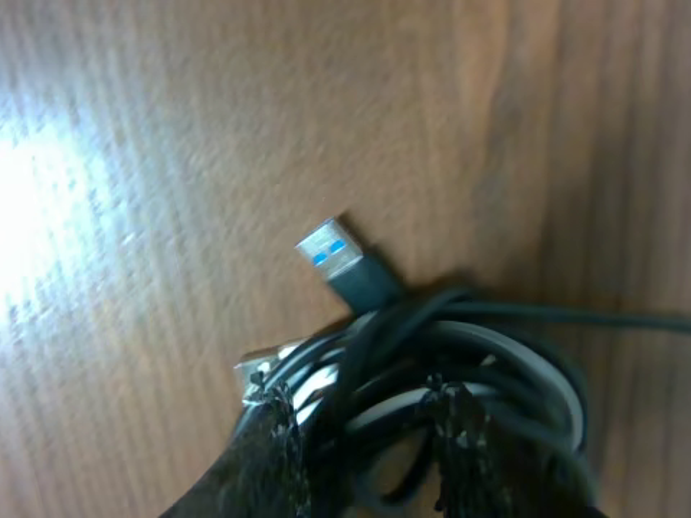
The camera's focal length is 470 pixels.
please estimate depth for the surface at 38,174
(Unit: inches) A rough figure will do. 4 in
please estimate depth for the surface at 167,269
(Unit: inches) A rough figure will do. 5 in
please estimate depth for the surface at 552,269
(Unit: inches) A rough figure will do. 5 in
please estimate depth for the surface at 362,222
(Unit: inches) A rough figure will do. 5 in
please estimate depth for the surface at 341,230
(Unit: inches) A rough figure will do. 5 in
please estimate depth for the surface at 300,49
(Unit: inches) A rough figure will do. 5 in
